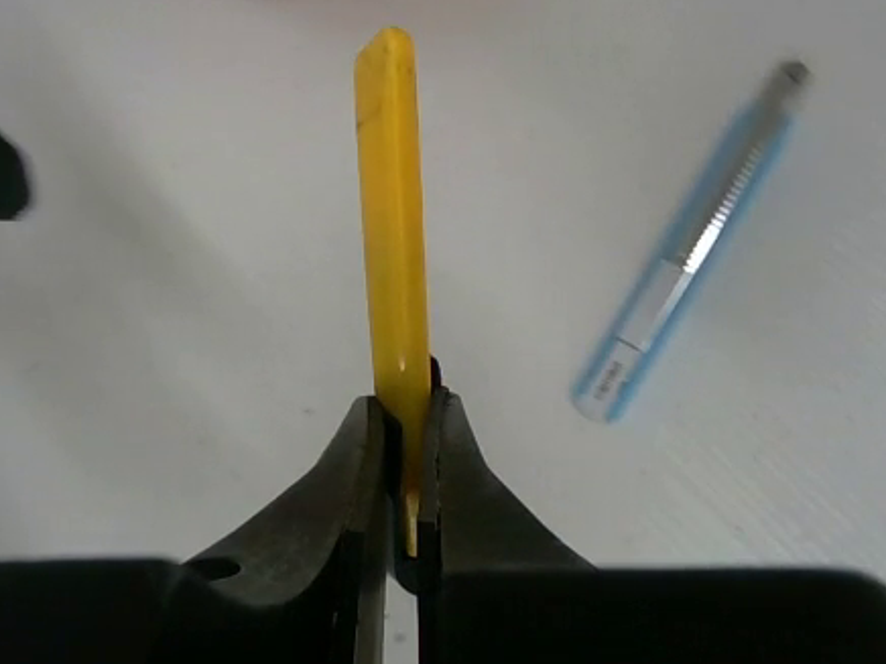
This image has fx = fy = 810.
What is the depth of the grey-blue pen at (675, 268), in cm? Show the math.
Actual size ≈ 14.2 cm
Opposite edges: (589, 415), (798, 61)
Size in pixels = √((798 − 589)² + (415 − 61)²) = 411 px
Depth = focal length × actual size / size in pixels = 810 × 14.2 / 411 = 28.0 cm
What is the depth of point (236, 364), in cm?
35.6
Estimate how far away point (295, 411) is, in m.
0.342
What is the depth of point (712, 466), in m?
0.276
